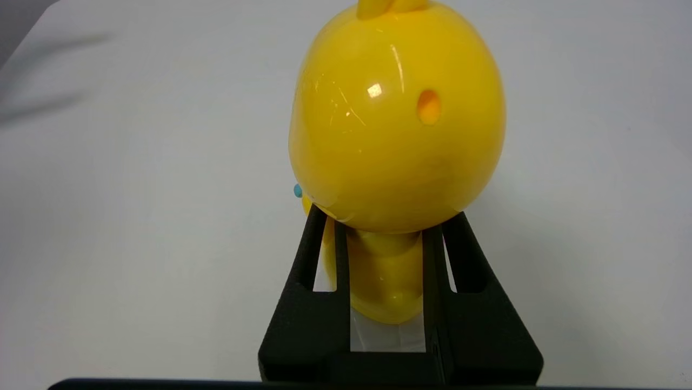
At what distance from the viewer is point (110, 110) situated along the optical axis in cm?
27.5

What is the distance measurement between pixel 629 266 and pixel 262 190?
0.612 feet

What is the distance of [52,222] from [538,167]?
28.6cm

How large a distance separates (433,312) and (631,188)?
6.34 inches

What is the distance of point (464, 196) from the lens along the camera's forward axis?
0.272 feet

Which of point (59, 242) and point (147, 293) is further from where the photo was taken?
point (59, 242)

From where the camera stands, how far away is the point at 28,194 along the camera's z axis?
0.746 ft

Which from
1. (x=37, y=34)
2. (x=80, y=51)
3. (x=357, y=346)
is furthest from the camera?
(x=37, y=34)

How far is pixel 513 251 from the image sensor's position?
16.6 centimetres

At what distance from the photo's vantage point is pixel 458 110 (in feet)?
0.24

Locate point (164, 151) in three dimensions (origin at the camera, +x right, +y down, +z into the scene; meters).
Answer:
(-0.125, -0.031, 0.237)

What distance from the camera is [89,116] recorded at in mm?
273

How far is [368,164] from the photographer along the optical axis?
75 mm

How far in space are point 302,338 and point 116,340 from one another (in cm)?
13.8

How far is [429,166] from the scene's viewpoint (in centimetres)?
7.4

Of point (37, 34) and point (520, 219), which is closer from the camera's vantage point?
point (520, 219)

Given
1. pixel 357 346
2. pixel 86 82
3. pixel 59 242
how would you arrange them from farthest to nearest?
pixel 86 82 → pixel 59 242 → pixel 357 346

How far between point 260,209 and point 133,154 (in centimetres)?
11.3

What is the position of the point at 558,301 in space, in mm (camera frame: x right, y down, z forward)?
(90, 45, 149)

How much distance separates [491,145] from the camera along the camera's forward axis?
0.259ft

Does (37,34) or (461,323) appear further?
(37,34)

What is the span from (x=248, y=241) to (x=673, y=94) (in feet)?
0.88

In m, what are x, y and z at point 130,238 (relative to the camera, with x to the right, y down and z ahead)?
(-0.123, 0.023, 0.195)
